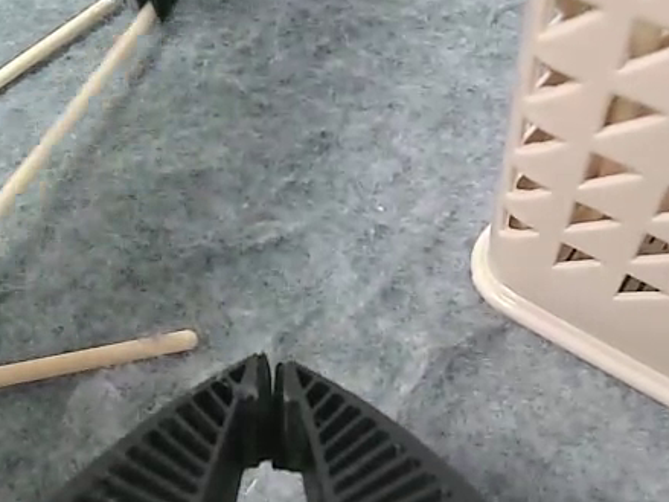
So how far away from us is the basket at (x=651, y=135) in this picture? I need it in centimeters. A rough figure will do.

13 centimeters

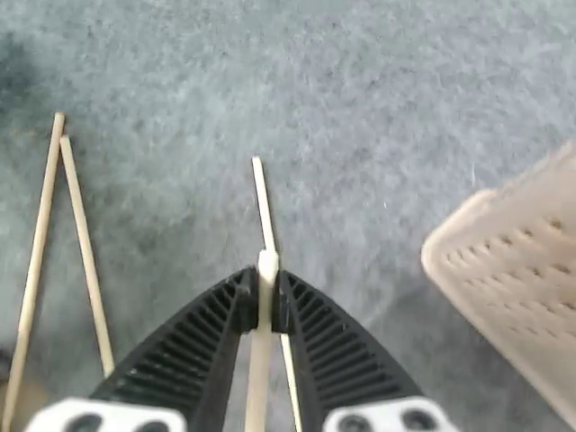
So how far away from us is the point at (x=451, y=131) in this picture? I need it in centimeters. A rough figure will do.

27 centimeters

